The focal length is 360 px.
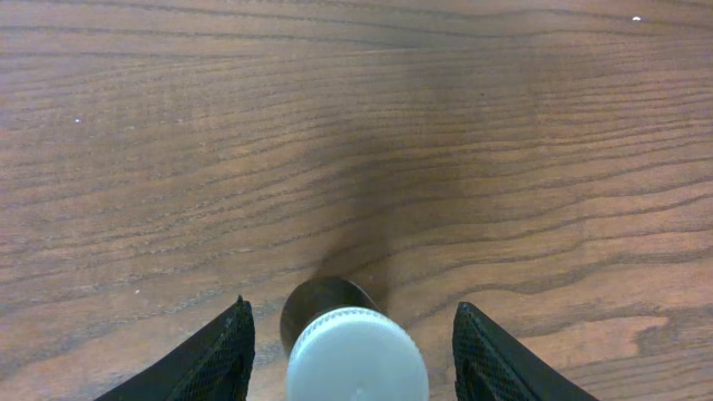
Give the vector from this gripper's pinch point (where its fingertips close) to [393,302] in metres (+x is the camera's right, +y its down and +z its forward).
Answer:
(0.021, 0.018, 0.089)

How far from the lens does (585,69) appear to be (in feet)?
0.760

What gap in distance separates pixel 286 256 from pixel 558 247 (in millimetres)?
148

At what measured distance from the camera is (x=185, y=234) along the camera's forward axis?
18.5 centimetres

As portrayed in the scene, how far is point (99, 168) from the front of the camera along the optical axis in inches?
7.52

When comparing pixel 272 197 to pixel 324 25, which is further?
pixel 324 25

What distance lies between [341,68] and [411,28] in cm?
5.5

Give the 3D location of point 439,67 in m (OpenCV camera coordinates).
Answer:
(0.053, -0.081, 0.223)

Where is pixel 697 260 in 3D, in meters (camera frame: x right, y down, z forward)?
(0.195, 0.035, 0.203)

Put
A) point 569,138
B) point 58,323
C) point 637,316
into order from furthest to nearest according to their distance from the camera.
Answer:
point 569,138
point 637,316
point 58,323

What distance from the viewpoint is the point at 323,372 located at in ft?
0.236

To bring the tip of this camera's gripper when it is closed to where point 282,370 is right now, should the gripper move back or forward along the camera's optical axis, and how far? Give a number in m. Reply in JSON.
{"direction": "forward", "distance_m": 0.077}

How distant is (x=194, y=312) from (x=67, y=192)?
0.306 feet

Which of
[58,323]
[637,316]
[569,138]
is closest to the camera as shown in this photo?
[58,323]

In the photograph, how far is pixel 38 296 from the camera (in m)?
0.173

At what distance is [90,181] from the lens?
7.43 inches

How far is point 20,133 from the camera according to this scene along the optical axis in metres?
0.193

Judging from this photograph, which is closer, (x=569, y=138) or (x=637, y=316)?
(x=637, y=316)

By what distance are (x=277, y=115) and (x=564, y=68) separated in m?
0.184

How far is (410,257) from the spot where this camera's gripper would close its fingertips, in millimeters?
101

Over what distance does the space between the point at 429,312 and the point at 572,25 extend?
0.213 m

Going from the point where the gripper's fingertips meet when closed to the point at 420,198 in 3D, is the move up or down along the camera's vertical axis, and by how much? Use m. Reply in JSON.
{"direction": "up", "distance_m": 0.035}

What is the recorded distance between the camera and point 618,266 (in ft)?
0.651

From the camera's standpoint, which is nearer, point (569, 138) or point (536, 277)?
point (536, 277)

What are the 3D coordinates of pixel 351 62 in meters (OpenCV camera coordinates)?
(-0.001, -0.083, 0.219)

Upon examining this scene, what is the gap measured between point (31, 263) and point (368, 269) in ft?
0.546

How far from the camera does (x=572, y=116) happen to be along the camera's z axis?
222 mm
